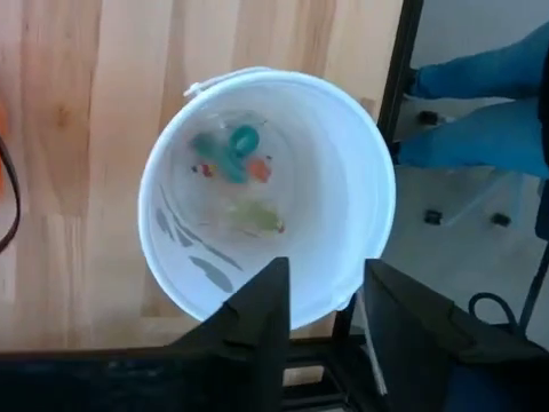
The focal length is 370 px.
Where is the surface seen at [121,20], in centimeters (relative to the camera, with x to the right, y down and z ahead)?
(-10.3, -12.5, 25.5)

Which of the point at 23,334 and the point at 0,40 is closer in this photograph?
the point at 0,40

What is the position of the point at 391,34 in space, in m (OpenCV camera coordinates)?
(0.103, -0.150, 0.319)

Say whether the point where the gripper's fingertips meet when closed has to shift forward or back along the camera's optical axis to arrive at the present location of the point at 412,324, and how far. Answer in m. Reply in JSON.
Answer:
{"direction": "back", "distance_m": 0.037}

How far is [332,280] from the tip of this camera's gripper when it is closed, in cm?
13.7

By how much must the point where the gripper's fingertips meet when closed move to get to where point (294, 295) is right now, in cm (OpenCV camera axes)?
(-0.3, 3.9, 13.5)

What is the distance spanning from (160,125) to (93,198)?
7.3 cm

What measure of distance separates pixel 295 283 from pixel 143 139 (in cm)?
15.3

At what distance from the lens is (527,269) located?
66.46 inches

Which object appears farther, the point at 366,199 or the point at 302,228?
the point at 302,228

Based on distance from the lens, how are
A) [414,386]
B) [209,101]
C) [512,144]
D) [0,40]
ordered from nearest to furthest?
[414,386] → [209,101] → [0,40] → [512,144]

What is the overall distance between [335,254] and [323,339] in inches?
6.20

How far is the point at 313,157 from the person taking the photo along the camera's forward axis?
28.4cm

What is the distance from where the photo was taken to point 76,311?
0.967 feet

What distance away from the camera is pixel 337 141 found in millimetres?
242

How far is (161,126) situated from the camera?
0.280 metres

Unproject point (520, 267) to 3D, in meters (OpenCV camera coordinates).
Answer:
(1.161, 0.288, 1.667)

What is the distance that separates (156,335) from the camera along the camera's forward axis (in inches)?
12.66

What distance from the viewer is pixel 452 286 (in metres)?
1.548

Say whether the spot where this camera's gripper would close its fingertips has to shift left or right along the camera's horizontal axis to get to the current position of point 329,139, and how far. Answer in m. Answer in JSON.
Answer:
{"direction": "right", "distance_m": 0.022}

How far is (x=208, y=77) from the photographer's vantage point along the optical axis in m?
0.282

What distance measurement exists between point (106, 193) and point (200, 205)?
68 millimetres

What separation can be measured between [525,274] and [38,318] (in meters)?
1.981

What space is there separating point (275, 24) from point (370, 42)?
3.40 inches

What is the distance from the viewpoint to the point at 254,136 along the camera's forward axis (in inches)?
11.55

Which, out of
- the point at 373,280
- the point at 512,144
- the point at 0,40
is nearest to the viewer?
the point at 373,280

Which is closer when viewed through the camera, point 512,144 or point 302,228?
point 302,228
